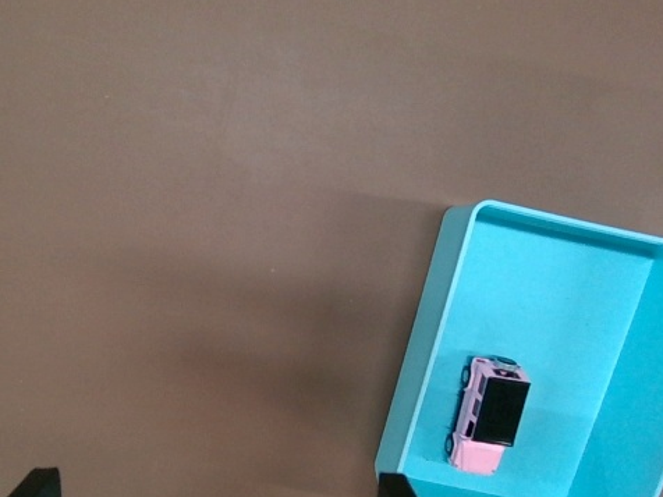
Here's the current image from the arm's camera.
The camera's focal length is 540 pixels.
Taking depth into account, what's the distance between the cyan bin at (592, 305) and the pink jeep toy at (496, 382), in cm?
About 13.7 cm
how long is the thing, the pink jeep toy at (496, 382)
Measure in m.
About 0.123 m
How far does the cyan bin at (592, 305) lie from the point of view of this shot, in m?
About 0.552 m
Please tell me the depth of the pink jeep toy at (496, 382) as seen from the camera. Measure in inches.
About 20.7 in
